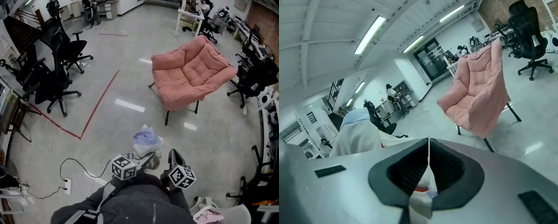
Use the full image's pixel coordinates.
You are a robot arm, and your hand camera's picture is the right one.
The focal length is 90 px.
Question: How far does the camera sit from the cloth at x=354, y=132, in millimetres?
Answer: about 141 millimetres

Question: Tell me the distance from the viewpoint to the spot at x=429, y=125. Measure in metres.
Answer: about 2.232 metres

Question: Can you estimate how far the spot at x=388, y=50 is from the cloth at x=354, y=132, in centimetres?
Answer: about 485.5 centimetres

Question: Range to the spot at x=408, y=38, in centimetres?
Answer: about 373.1 centimetres

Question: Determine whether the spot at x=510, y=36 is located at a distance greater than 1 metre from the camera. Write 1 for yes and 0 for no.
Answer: 1

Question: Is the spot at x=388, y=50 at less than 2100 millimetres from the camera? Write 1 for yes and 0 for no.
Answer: 0

